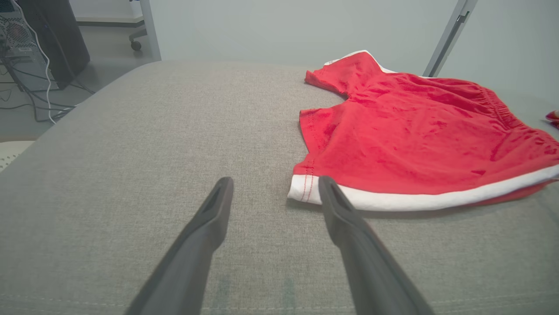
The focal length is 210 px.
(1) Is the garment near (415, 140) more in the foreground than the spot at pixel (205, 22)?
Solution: Yep.
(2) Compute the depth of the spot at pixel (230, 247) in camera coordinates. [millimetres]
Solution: That's 166 mm.
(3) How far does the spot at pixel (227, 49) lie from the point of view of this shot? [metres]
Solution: It's about 0.689 m away.
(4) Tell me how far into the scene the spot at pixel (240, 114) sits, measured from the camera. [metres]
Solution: It's about 0.279 m away.
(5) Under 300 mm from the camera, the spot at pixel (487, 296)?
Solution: Yep.
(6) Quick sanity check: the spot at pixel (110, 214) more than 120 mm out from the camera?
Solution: Yep.
